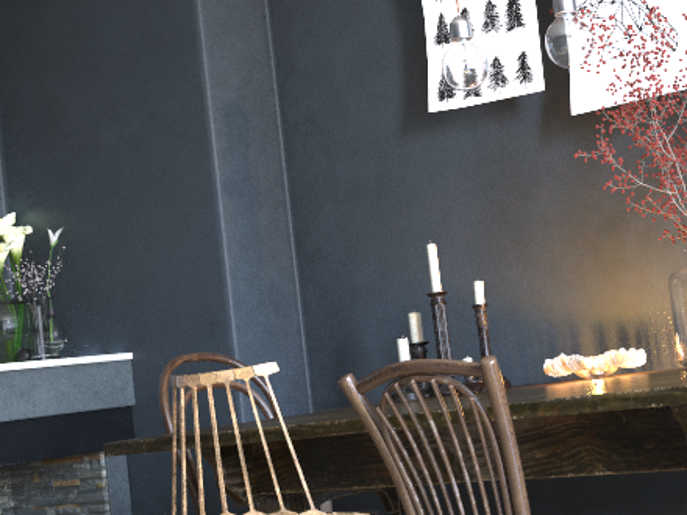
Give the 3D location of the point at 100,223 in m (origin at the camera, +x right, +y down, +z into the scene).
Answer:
(-0.80, -0.11, 4.72)

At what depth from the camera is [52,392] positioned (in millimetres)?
4392

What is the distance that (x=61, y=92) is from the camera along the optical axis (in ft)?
15.9

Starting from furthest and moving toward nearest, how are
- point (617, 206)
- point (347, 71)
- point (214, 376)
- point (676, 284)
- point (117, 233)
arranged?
point (117, 233)
point (347, 71)
point (617, 206)
point (676, 284)
point (214, 376)

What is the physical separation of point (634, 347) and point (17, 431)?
1.89m

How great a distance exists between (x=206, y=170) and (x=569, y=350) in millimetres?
1297

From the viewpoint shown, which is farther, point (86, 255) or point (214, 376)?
point (86, 255)

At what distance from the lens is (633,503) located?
368cm

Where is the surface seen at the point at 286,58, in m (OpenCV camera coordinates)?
(-0.18, -0.65, 4.55)

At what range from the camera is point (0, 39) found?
201 inches

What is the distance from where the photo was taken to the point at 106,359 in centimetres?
454

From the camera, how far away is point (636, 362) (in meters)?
3.36

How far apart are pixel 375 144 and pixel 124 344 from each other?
109cm

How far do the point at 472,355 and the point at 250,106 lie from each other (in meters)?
1.11

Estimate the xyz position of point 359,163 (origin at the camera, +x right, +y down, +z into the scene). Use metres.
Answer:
(0.05, -0.30, 4.33)

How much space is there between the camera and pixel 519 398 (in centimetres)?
258

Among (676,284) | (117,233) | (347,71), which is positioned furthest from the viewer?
(117,233)

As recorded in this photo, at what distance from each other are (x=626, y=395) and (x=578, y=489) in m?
1.61

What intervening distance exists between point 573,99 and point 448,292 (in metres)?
0.75

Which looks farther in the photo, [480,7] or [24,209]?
[24,209]

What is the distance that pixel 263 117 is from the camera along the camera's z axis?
14.8ft

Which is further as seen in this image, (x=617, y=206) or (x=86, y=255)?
(x=86, y=255)

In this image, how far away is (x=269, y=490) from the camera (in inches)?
125
